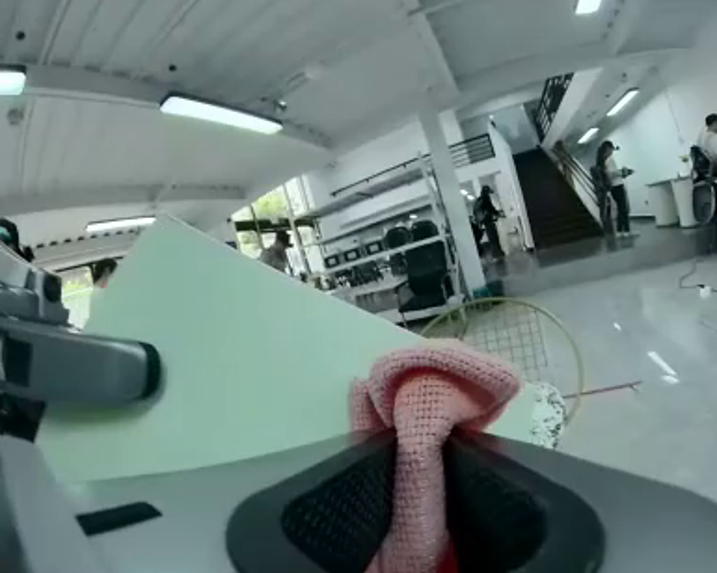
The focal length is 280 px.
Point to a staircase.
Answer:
(568,175)

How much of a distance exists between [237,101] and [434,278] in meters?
2.69

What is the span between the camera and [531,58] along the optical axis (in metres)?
2.35

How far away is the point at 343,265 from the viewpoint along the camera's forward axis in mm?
3684

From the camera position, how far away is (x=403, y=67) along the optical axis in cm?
250.6

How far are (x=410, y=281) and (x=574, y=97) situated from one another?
429.3cm

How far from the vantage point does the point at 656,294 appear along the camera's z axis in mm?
1683

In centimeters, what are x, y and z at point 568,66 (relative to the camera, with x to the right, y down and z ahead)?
(227.2, -263.5, 217.2)

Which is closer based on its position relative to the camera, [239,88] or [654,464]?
[654,464]

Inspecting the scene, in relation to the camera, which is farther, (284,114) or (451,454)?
(284,114)

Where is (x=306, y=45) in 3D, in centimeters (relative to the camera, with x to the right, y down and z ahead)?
(-52.2, -196.5, 195.5)

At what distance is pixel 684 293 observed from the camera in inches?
56.68

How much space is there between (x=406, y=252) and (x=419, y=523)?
321.4 cm

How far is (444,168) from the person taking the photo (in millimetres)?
3255

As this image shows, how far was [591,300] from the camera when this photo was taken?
2197mm

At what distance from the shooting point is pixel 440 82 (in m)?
2.87

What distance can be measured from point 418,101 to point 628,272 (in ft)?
11.22

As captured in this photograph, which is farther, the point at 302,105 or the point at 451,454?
the point at 302,105
